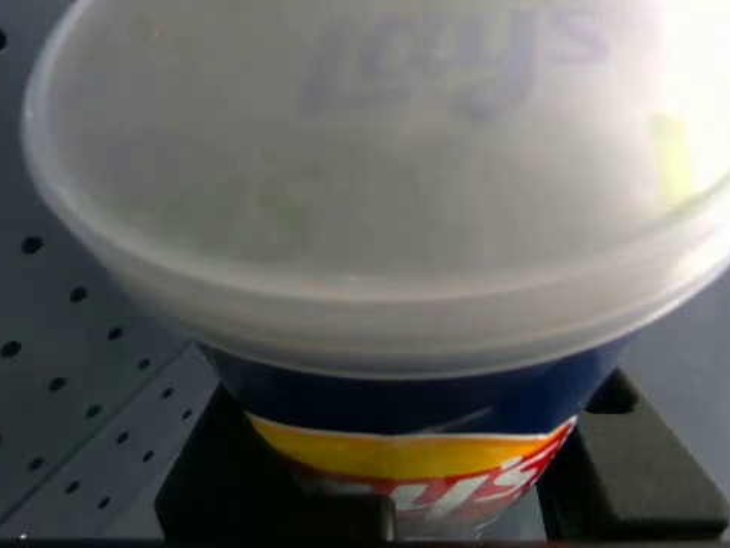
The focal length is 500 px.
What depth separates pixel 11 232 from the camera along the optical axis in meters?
0.16

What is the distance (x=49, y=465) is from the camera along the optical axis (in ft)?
0.66

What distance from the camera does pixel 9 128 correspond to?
5.80 inches

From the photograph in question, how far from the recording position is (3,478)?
0.19 meters

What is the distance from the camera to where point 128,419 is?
8.79 inches

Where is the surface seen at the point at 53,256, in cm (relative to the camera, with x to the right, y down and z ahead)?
(-10.7, -0.6, 17.1)

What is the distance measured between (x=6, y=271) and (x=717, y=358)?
0.30m

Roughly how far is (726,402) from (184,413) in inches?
10.14

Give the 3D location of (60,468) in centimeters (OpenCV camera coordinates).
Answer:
(-12.6, 8.0, 20.5)

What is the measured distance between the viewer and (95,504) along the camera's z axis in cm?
22.5

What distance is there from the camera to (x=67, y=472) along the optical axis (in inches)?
8.21

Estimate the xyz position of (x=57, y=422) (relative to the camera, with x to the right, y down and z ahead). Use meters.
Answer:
(-0.122, 0.059, 0.196)

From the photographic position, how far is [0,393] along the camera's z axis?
175mm

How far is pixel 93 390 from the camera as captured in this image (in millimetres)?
205

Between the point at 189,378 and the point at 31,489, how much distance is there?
0.07 meters
